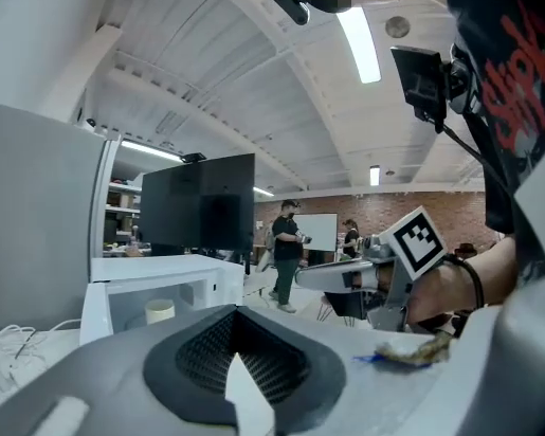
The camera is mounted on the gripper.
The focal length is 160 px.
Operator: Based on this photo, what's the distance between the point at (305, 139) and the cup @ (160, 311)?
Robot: ~3.18 metres.
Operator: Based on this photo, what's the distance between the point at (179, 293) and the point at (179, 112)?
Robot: ~2.41 metres.
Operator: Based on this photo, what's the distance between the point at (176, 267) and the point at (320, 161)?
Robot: ~3.81 metres.
